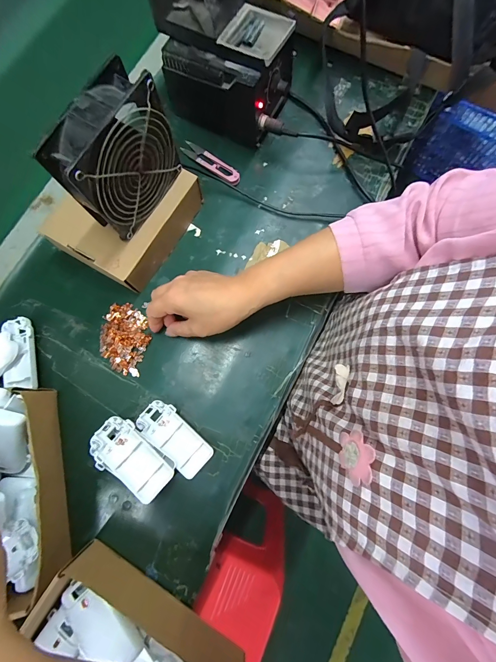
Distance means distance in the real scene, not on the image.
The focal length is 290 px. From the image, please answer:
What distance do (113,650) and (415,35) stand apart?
82.5 cm

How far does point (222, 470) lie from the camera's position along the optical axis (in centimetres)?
35.6

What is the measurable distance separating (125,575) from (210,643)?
0.107 m

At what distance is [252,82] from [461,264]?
32.0cm

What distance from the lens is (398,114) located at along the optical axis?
449mm

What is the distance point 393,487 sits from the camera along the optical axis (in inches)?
7.85

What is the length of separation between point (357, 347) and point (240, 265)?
0.200m

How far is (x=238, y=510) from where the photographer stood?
104.9 centimetres

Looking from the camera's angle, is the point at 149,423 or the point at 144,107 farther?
the point at 149,423

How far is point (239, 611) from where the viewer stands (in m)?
0.562

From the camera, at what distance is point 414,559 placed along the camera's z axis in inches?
6.99

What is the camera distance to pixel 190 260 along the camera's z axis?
0.401m

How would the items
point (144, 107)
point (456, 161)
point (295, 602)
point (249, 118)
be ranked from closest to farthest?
1. point (144, 107)
2. point (249, 118)
3. point (295, 602)
4. point (456, 161)

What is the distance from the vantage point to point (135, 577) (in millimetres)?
316

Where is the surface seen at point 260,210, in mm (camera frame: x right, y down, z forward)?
(18, -172, 420)

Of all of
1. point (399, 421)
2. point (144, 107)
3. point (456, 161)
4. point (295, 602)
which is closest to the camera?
point (399, 421)

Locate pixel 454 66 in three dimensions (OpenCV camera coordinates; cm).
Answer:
(29.2, -37.3, 41.5)

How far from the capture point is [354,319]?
0.311 meters

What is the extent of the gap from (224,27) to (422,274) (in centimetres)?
37.3

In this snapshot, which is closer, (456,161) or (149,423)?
(149,423)

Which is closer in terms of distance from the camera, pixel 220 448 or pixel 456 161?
pixel 220 448

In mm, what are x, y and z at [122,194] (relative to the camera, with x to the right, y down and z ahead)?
(-131, -141, 305)

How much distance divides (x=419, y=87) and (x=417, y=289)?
16.63 inches
